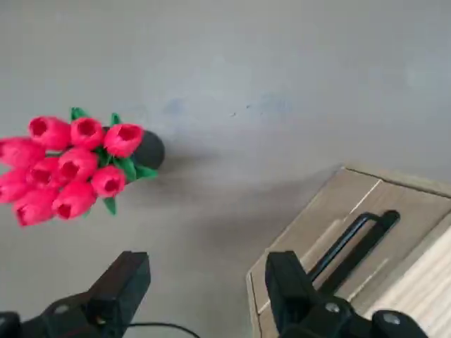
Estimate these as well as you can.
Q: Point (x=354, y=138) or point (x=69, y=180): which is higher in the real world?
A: Point (x=69, y=180).
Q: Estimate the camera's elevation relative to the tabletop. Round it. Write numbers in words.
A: Fifty-nine centimetres.
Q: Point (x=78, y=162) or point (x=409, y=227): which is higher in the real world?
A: Point (x=78, y=162).
